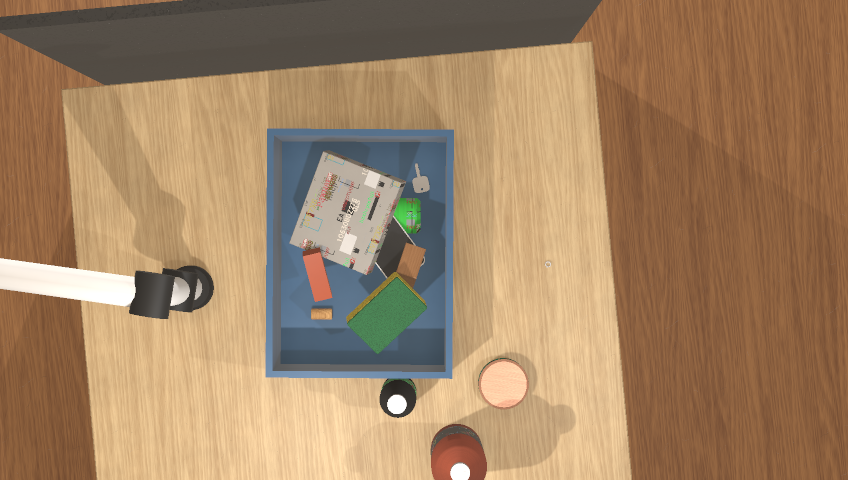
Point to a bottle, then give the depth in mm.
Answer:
(457, 454), 2744 mm

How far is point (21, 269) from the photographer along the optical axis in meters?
2.593

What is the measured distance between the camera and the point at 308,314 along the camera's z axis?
301.2 centimetres

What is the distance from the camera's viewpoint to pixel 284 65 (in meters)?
3.452

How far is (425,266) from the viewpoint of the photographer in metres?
3.012

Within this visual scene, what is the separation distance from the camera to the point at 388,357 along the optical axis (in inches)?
118.57

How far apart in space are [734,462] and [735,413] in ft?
0.341

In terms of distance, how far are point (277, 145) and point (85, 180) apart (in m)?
0.353

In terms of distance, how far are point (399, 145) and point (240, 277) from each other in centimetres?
35.2

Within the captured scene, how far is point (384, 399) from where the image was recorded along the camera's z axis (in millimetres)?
2852

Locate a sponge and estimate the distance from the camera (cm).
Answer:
(386, 312), 285.5 cm

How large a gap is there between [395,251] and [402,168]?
15.6 cm

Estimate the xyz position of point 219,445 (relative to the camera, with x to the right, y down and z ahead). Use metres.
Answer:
(-0.348, 0.350, 3.014)

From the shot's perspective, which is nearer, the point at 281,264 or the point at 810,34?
the point at 281,264

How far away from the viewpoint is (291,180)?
9.883ft

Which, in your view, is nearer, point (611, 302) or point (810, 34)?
point (611, 302)

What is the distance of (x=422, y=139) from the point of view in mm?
2936

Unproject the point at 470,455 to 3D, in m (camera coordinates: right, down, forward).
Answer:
(0.072, 0.334, 2.750)
